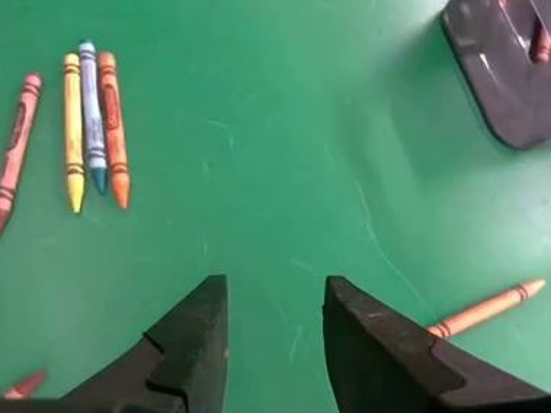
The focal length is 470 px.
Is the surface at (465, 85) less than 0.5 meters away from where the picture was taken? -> yes
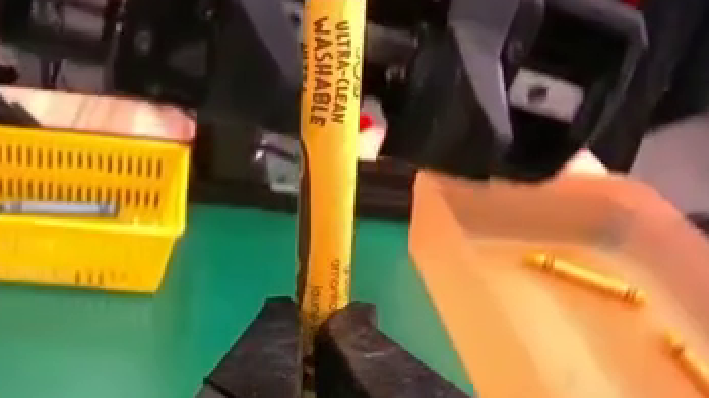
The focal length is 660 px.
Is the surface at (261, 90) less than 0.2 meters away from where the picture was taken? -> yes
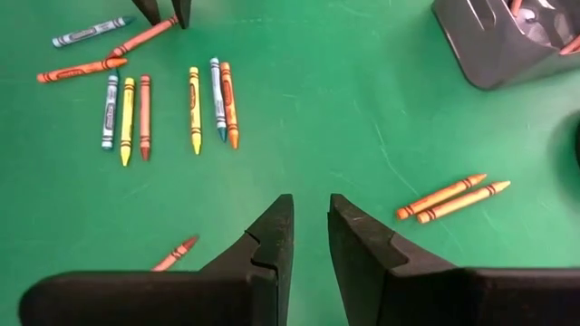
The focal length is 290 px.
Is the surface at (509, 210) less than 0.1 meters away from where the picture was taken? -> no
